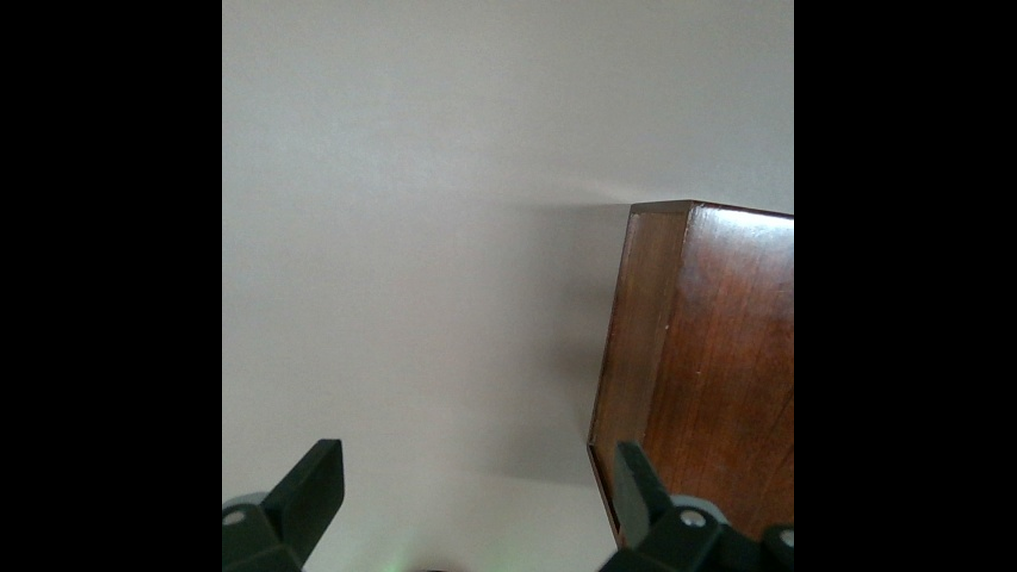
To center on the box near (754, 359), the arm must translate right.
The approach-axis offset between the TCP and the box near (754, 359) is 25.4cm.
